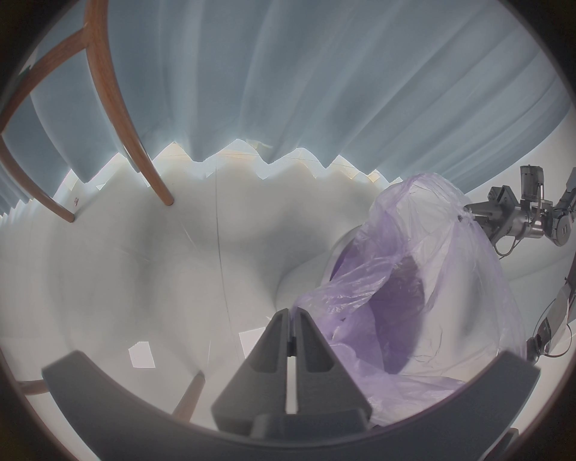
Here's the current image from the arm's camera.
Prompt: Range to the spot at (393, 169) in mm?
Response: The camera is 592 mm from the spot at (393, 169).

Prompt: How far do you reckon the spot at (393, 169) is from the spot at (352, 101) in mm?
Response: roughly 423 mm

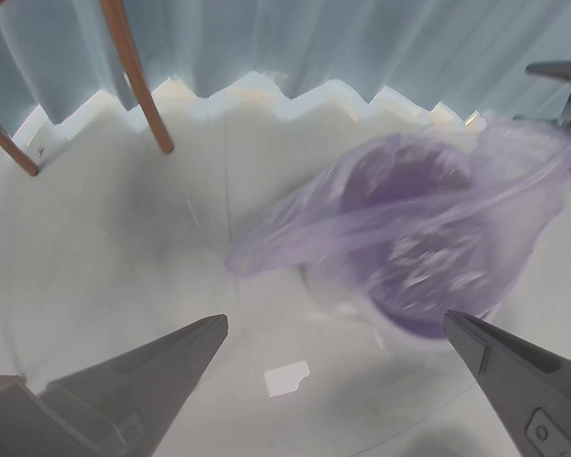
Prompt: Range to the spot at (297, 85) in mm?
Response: The camera is 455 mm from the spot at (297, 85).

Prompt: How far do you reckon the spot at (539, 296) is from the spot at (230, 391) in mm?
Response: roughly 863 mm

